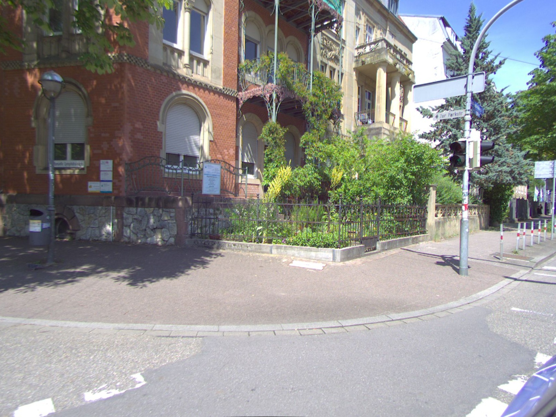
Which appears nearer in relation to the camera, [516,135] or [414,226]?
[414,226]

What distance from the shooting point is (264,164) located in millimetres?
12207

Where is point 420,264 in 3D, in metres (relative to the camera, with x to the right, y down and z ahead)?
(3.36, 1.27, 8.23)

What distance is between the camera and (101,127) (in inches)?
393

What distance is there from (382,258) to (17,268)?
800 cm

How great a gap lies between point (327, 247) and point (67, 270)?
18.0 ft

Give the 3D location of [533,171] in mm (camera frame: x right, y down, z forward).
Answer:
(13906, -1972, 19255)

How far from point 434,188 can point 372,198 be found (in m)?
2.76

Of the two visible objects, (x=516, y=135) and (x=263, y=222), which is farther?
(x=516, y=135)

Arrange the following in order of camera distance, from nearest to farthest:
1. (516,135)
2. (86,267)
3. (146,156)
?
(86,267) < (146,156) < (516,135)

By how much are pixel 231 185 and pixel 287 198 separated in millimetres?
2190

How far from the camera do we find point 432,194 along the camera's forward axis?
12.9 meters

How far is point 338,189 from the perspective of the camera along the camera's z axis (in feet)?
42.1

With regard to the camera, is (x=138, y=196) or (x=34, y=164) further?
(x=34, y=164)

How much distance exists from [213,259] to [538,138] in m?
22.2

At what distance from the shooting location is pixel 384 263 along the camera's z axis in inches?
324

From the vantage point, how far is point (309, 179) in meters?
12.7

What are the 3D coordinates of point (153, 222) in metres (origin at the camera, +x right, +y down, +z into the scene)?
(-3.46, 0.37, 9.51)

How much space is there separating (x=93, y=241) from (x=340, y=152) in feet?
32.2

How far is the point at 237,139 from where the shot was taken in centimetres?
1351

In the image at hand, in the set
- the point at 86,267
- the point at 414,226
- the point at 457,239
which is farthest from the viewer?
the point at 457,239

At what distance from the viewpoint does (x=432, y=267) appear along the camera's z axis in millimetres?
8215

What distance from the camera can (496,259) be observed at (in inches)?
378
